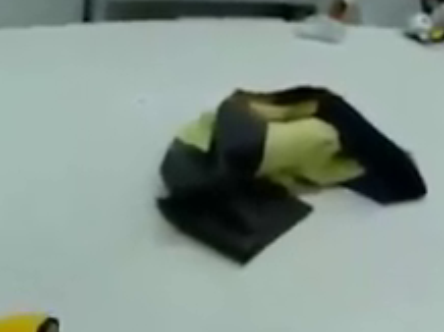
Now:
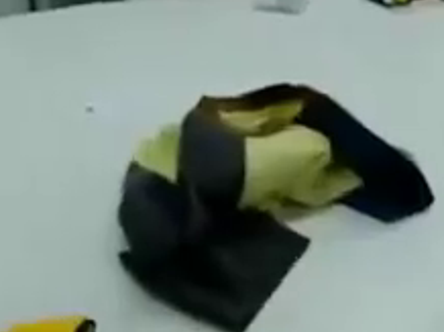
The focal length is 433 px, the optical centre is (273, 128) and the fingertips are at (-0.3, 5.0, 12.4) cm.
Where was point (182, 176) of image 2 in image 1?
[213, 146]
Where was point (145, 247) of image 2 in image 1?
[179, 191]
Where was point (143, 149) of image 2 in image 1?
[185, 129]
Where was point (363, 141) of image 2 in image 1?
[368, 137]
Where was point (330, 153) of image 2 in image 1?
[339, 142]
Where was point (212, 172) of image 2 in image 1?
[238, 143]
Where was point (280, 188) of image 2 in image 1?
[293, 165]
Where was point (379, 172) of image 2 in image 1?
[380, 163]
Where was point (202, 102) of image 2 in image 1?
[236, 94]
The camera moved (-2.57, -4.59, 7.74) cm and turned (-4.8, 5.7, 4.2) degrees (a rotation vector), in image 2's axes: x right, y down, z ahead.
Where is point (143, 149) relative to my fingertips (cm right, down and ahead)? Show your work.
In image 1: (185, 129)
Lens distortion: small
Without the rotation = (185, 129) rotated by (4.8, -5.7, -4.2) degrees = (138, 100)
Shift in y = 100 - 149 = -49 px
Pixels from centre = 100 - 128 = -28 px
Depth = (focal length * move down - pixels from centre * move ahead) / shift = (433 * (-4.59) - (-28) * 7.74) / (-49) = (-1987.47 - (-216.72)) / (-49) = -1770.75 / (-49) = 36.1 cm
Right of the camera ≈ -11.2 cm
Down from the camera ≈ 1.9 cm
From the fingertips = (right, down, depth) - fingertips = (-11.2, 1.9, 36.1) - (-0.3, 5.0, 12.4) = (-10.9, -3.1, 23.7) cm
Between the fingers? no
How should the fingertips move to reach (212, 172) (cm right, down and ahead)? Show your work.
In image 1: (238, 143)
Lens distortion: small
Without the rotation = (238, 143) rotated by (4.8, -5.7, -4.2) degrees = (194, 111)
Shift in y = 111 - 172 = -61 px
Pixels from centre = 111 - 128 = -17 px
Depth = (focal length * move down - pixels from centre * move ahead) / shift = (433 * (-4.59) - (-17) * 7.74) / (-61) = (-1987.47 - (-131.58)) / (-61) = -1855.89 / (-61) = 30.4 cm
Right of the camera = (x - centre x) * depth / focal length = (212 - 273) * 30.4 / 433 = -4.3 cm
Down from the camera = (y - centre y) * depth / focal length = (172 - 128) * 30.4 / 433 = 3.1 cm
From the fingertips = (right, down, depth) - fingertips = (-4.3, 3.1, 30.4) - (-0.3, 5.0, 12.4) = (-4.0, -1.9, 18.0) cm
Between the fingers? no
